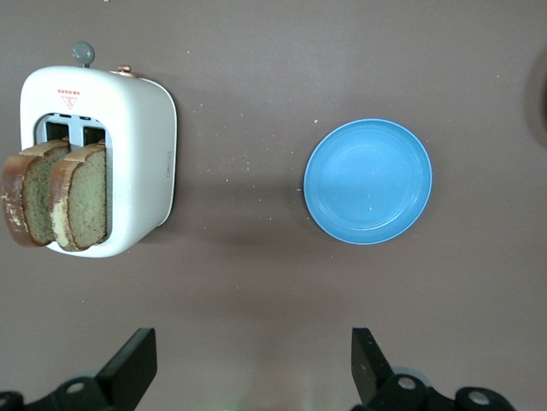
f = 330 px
(1) Would a gripper nudging the plate at pixel (369,175) straight to the image's closest side edge push it left or right?
a: right
b: left
Solution: a
(2) To bring the toaster to the middle of the view, should the viewport pan left or right?
a: right
b: left
Solution: b
(3) Would telling the robot to swing its gripper rightward in the camera frame send it toward it or away from it, with respect to the toaster?
a: toward it
b: away from it
Solution: b
